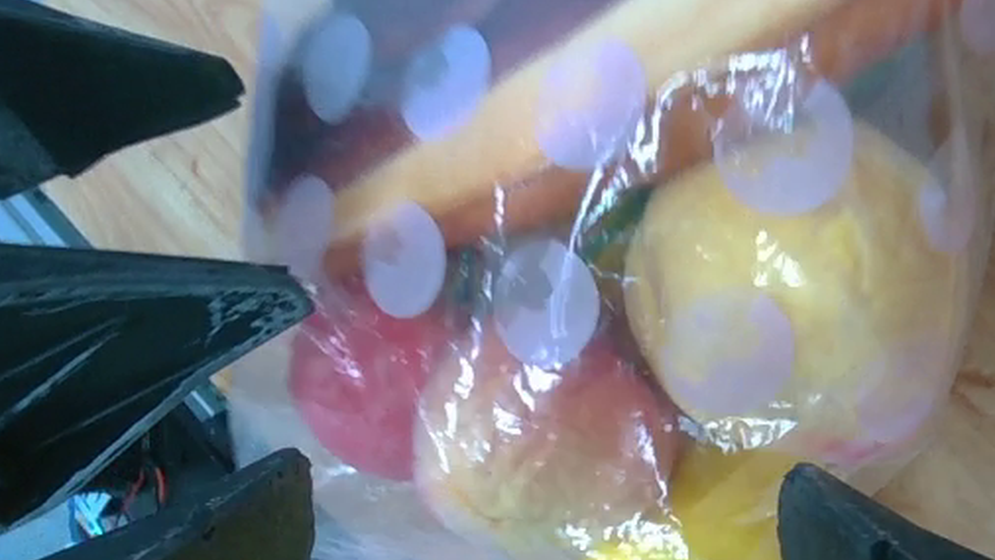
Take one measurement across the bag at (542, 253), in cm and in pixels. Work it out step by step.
Actual size ≈ 18.6 cm
Edges: (249, 165), (950, 377)
Size in the image = √((950 − 249)² + (377 − 165)²) = 732 px
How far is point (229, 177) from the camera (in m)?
0.433
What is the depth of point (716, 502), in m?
0.187
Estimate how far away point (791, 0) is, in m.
0.151
